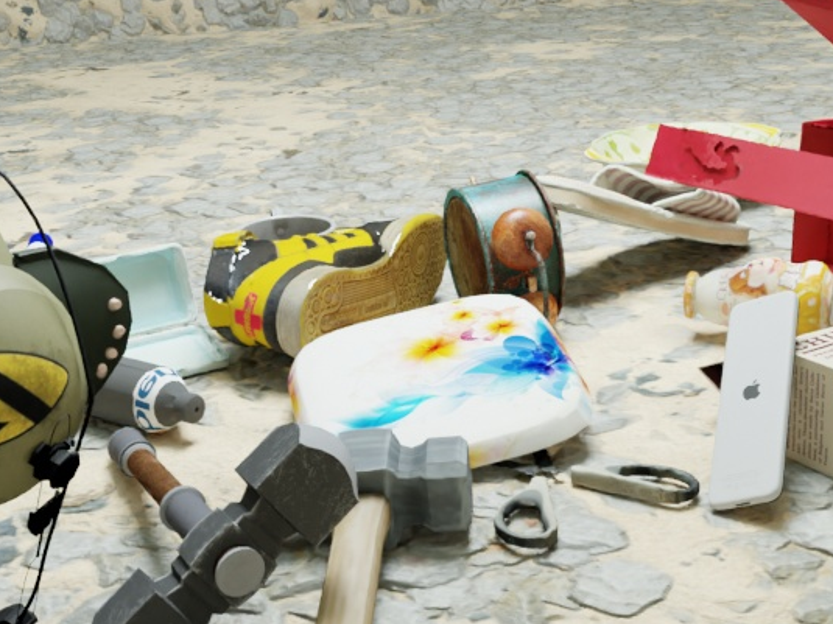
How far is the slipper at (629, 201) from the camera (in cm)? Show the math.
Opposite edges: (538, 182), (748, 228)
True span across the line of sight: about 18.4 cm
Apparent span = sqrt((748 - 538)^2 + (228 - 182)^2) = 215 px
Focal length: about 1430 px
Distance from the camera = focal length * true span / apparent span = 1430 * 18.4 / 215 = 122.4 cm
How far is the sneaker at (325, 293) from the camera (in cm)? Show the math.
Opposite edges: (203, 288), (442, 282)
True span across the line of sight: about 18.7 cm
Apparent span = sqrt((442 - 203)^2 + (288 - 282)^2) = 239 px
Distance from the camera = focal length * true span / apparent span = 1430 * 18.7 / 239 = 111.9 cm
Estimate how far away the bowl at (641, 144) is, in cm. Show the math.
Opposite edges: (592, 159), (767, 125)
True span across the line of sight: about 18.2 cm
Apparent span = sqrt((767 - 592)^2 + (159 - 125)^2) = 178 px
Distance from the camera = focal length * true span / apparent span = 1430 * 18.2 / 178 = 146.2 cm
